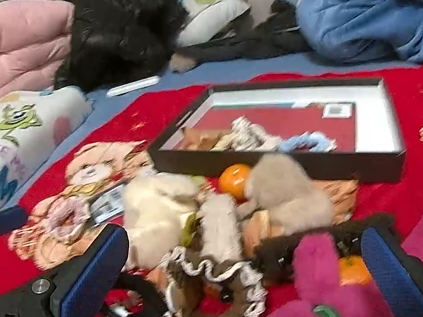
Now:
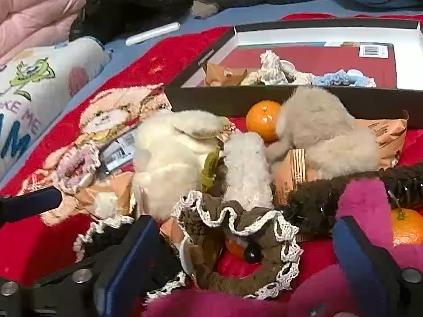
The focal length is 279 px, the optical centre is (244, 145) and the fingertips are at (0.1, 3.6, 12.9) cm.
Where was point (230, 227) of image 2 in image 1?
[206, 275]
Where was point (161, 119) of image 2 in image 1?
[146, 181]
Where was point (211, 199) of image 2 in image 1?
[193, 253]
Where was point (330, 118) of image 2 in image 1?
[291, 184]
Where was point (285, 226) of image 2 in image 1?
[250, 273]
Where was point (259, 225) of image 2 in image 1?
[230, 274]
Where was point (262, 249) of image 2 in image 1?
[233, 292]
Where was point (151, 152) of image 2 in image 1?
[139, 211]
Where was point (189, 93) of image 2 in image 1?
[169, 154]
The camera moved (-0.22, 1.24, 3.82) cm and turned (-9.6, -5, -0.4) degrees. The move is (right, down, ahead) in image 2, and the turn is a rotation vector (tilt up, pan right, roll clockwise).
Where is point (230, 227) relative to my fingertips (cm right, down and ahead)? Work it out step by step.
Match in image 1: (206, 275)
Lens distortion: too large to triangulate
Estimated depth: about 12.1 cm
Right of the camera: about -0.7 cm
Down from the camera: about 3.7 cm
From the fingertips = (right, down, depth) - fingertips = (-0.7, 3.7, 12.1) - (0.1, 3.6, 12.9) = (-0.8, 0.1, -0.8) cm
Between the fingers? yes
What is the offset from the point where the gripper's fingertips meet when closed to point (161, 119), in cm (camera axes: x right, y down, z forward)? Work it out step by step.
Match in image 1: (146, 181)
Lens distortion: too large to triangulate
Estimated depth: about 23.3 cm
Right of the camera: about -7.2 cm
Down from the camera: about -2.2 cm
From the fingertips = (right, down, depth) - fingertips = (-7.2, -2.2, 23.3) - (0.1, 3.6, 12.9) = (-7.3, -5.8, 10.4) cm
Between the fingers? no
